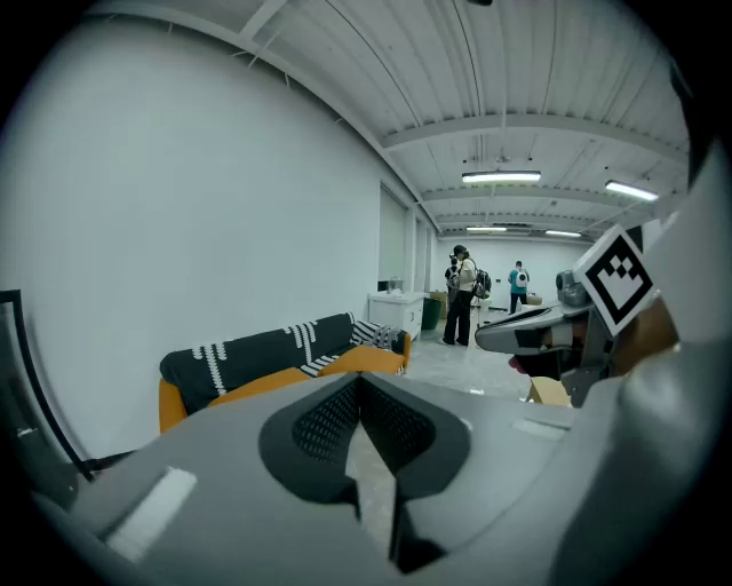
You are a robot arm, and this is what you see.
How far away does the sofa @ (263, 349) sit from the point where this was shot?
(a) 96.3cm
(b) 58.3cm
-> (a) 96.3cm
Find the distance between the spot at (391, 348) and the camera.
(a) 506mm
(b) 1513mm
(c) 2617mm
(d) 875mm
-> (b) 1513mm
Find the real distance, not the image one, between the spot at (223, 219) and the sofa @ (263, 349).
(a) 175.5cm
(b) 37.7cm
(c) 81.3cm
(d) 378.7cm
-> (c) 81.3cm
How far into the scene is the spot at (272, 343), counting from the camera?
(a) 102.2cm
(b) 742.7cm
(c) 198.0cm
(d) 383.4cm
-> (a) 102.2cm
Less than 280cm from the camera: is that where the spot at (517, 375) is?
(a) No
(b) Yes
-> (b) Yes
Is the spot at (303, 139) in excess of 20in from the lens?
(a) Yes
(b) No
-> (a) Yes
